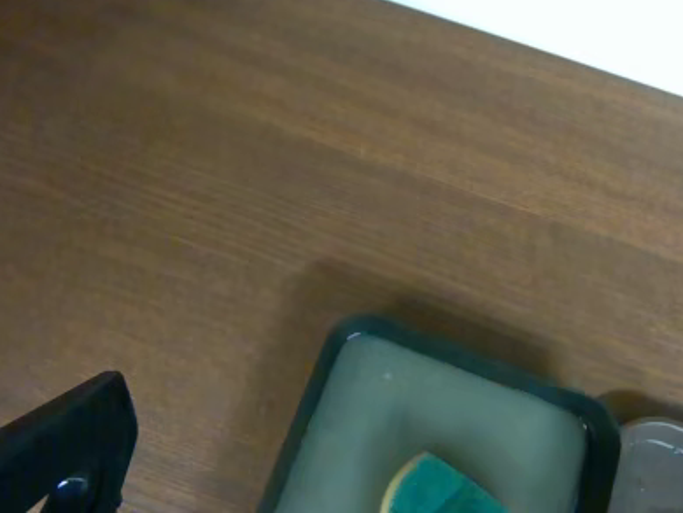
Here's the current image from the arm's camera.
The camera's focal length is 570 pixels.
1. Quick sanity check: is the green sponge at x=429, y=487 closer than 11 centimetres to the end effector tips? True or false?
false
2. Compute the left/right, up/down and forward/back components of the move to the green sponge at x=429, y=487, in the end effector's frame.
right by 0.7 centimetres, then down by 22.3 centimetres, then forward by 15.1 centimetres
